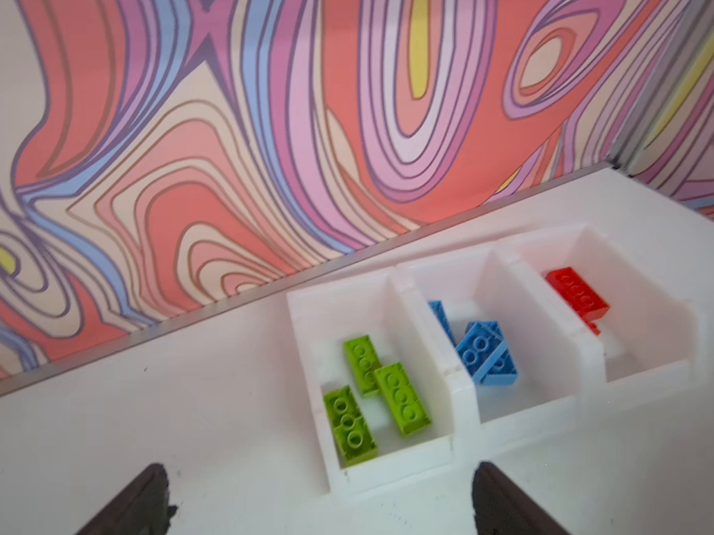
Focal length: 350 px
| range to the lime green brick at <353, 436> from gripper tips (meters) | 0.241 |
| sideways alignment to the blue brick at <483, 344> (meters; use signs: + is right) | 0.167 |
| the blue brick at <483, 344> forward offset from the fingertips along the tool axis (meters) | 0.223 |
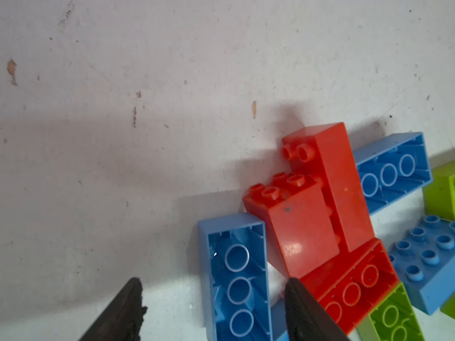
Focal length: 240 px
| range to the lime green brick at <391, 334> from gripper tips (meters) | 0.139 |
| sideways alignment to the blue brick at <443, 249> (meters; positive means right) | 0.153 |
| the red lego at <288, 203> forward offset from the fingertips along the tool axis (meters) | 0.034 |
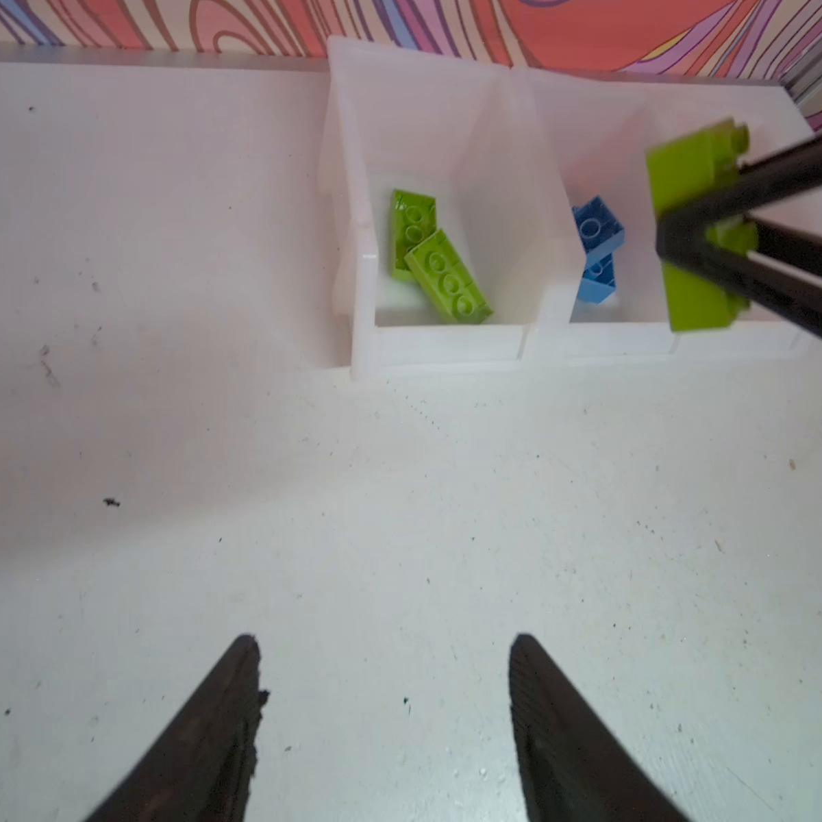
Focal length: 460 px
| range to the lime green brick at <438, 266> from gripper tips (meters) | 0.254 |
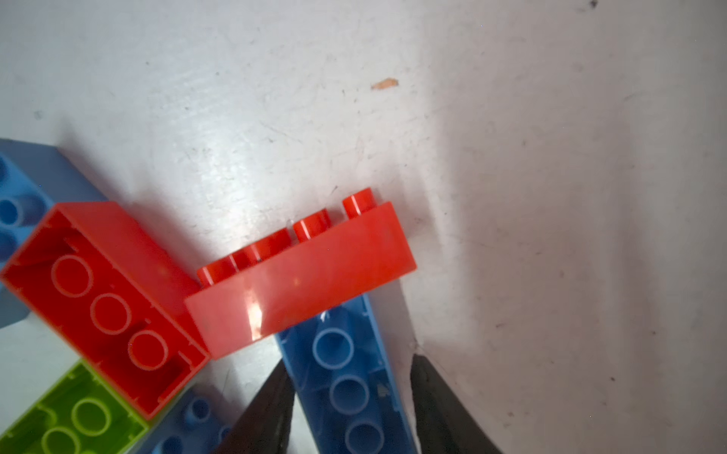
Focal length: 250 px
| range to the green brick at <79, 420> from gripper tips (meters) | 0.094 |
